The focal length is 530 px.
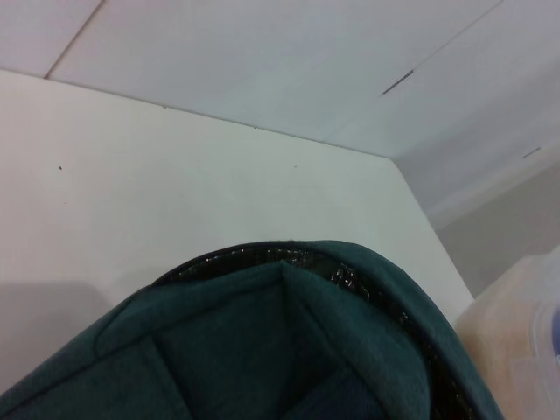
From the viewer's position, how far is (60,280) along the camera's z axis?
1.061 ft

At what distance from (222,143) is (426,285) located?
354 mm

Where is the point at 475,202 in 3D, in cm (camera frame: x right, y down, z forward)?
(56.1, -2.7, 149.9)

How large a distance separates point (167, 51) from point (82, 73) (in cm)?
6.7

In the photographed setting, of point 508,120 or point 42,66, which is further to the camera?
point 508,120

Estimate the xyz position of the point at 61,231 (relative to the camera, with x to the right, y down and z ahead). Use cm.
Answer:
(-13.6, 1.2, 34.2)

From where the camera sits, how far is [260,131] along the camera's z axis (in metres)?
0.600

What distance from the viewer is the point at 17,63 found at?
0.376 m

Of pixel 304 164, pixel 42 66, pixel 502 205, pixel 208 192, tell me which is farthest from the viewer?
pixel 502 205

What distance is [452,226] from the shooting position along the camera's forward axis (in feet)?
5.327

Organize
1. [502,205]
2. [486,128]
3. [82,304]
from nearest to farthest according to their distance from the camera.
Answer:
[82,304] < [486,128] < [502,205]

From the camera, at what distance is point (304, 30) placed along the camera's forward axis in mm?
468

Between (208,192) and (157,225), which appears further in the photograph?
(208,192)

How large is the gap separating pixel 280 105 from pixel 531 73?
1.428 feet

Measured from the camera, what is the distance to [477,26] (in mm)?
586

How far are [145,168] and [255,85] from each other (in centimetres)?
15.0

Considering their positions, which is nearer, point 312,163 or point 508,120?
point 312,163

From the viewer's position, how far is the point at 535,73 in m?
0.790

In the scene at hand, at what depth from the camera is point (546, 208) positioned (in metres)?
1.492

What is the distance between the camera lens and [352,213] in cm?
67.0

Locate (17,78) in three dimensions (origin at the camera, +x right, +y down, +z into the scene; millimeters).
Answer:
(-182, -95, 381)

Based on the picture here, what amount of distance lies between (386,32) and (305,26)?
103 millimetres

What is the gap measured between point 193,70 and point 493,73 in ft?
1.503
